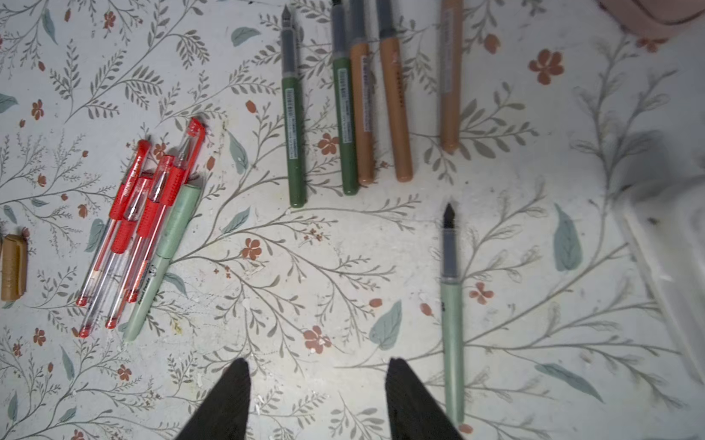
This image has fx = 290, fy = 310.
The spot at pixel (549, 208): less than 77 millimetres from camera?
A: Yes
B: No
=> B: No
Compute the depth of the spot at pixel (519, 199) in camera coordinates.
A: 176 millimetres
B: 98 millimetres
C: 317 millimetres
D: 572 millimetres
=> A: 176 millimetres
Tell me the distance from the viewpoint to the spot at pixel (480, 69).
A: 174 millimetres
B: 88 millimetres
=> A: 174 millimetres
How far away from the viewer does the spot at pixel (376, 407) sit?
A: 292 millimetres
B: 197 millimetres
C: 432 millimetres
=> B: 197 millimetres
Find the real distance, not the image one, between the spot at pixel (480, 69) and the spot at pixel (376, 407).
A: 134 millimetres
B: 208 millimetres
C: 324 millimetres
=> B: 208 millimetres
